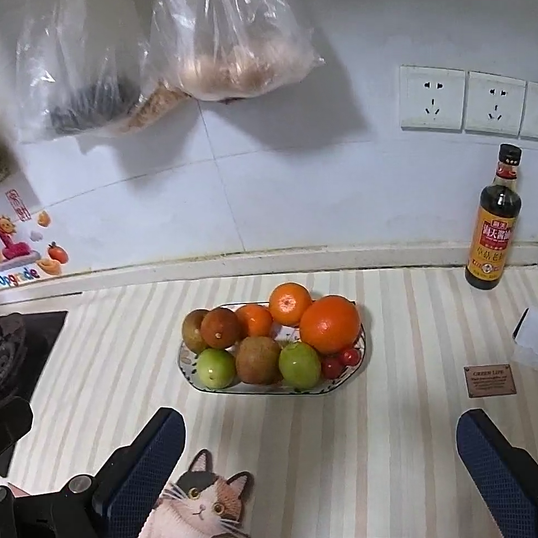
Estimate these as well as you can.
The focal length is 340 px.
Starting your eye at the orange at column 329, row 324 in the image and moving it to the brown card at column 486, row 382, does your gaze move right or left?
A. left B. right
B
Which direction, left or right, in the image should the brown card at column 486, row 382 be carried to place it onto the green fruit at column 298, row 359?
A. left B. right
A
